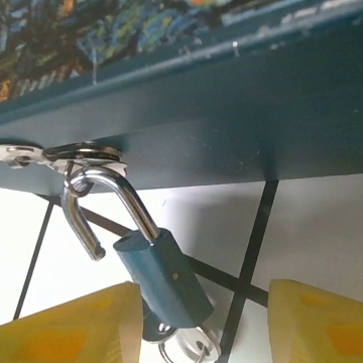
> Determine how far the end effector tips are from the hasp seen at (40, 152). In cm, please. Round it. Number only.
5
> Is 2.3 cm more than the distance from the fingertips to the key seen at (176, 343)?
no
